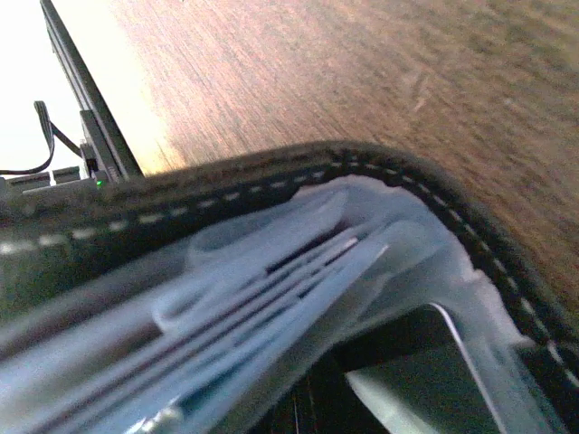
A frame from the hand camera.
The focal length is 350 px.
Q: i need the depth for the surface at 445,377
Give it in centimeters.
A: I'd estimate 6.1cm.
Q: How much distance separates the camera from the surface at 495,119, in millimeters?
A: About 44mm.
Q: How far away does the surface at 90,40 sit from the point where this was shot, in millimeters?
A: I'd estimate 233mm.
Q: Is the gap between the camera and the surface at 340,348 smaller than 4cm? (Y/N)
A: N
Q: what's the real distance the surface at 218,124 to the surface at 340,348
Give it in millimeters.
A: roughly 74mm
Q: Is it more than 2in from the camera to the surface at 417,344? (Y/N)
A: Y
